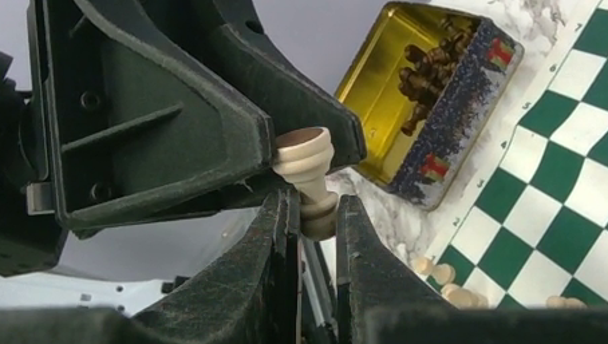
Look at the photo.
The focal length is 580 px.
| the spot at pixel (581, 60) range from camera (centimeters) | 43 |
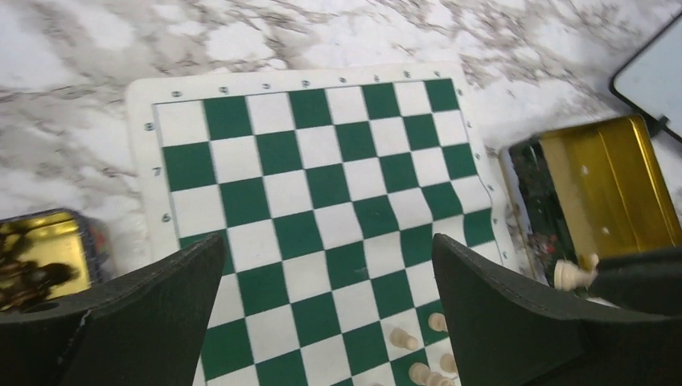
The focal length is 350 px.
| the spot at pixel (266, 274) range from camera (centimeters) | 28 |
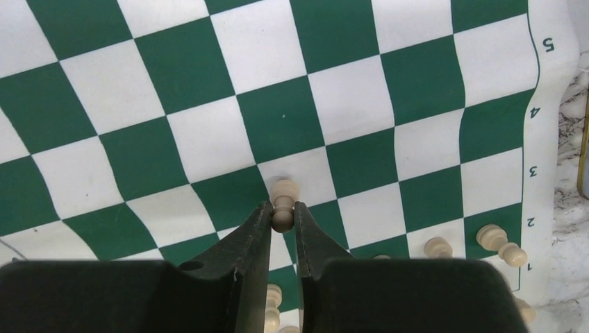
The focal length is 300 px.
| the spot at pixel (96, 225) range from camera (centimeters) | 17 |
